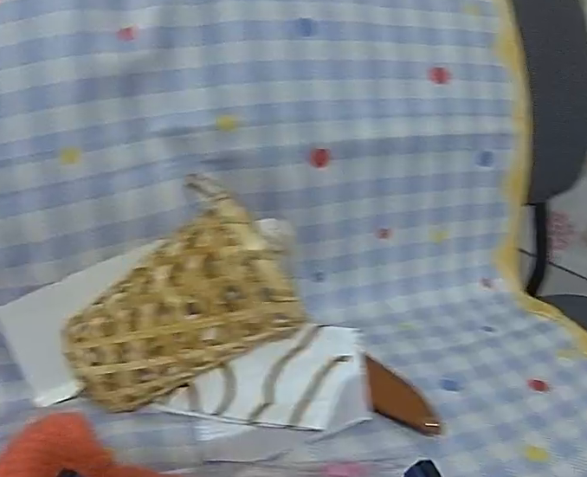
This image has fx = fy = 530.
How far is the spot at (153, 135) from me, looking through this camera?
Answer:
The depth is 336 millimetres.
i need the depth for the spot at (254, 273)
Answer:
I'd say 280 millimetres.
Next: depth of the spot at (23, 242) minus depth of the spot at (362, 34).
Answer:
Roughly -81 millimetres.
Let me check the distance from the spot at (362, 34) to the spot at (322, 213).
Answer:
Best guess: 143 millimetres.
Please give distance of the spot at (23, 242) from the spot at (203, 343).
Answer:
About 132 millimetres.
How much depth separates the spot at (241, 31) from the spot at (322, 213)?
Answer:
57 millimetres more distance.
